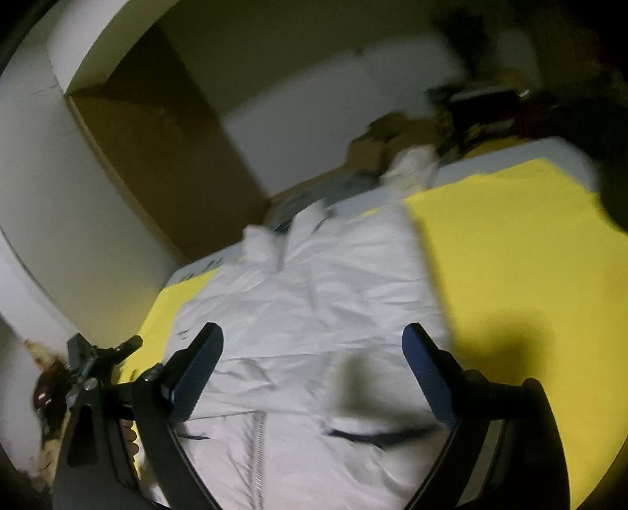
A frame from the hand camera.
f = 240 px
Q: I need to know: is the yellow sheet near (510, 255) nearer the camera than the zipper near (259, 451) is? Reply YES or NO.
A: NO
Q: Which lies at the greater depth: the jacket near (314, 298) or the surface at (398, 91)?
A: the surface at (398, 91)
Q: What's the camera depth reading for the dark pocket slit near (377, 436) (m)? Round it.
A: 0.17 m
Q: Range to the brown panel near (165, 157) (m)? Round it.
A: 1.04 m
